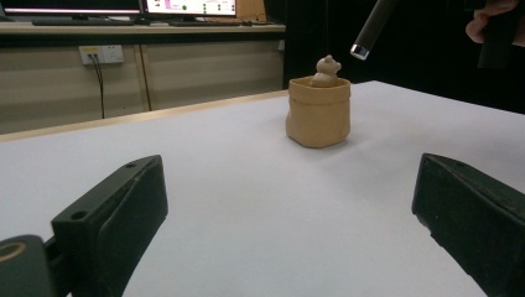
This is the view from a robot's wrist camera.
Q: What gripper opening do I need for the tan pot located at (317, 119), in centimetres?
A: 7.4
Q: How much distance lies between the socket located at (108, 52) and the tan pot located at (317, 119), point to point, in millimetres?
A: 1280
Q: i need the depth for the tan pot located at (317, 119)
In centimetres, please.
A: 32.0
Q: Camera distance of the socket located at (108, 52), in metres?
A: 1.242
